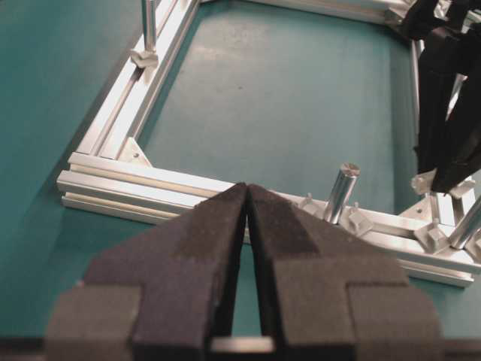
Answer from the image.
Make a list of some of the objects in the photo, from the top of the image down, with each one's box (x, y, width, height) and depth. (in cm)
1. aluminum frame: [57, 0, 424, 287]; 34.9 cm
2. metal rod: [141, 0, 15, 52]; 42.8 cm
3. metal rod: [410, 41, 10, 94]; 50.9 cm
4. metal rod: [323, 163, 37, 61]; 29.7 cm
5. metal rod: [427, 192, 14, 30]; 35.9 cm
6. metal rod: [448, 197, 33, 53]; 31.1 cm

